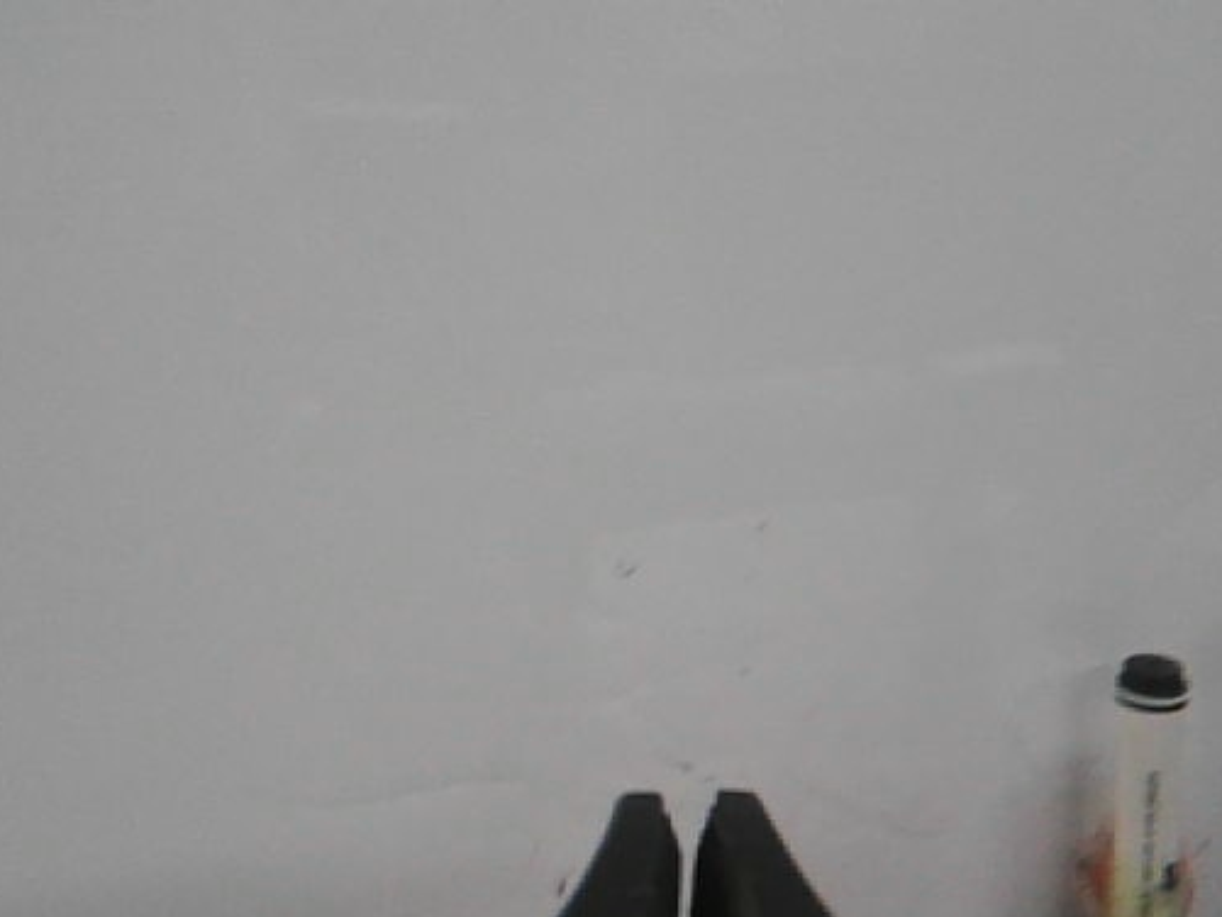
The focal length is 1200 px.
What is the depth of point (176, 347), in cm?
22.9
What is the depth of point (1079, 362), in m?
0.267
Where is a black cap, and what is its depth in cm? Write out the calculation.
Pixel: (1154, 684)
Edges: (1115, 682), (1186, 682)
Span in the image = 1186 − 1115 = 71 px
Actual span ≈ 1.6 cm
Distance = focal length × actual span / span in the image = 1200 × 1.6 / 71 = 27.0 cm
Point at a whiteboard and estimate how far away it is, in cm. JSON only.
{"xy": [467, 425], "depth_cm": 24.4}
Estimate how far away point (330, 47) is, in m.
0.222
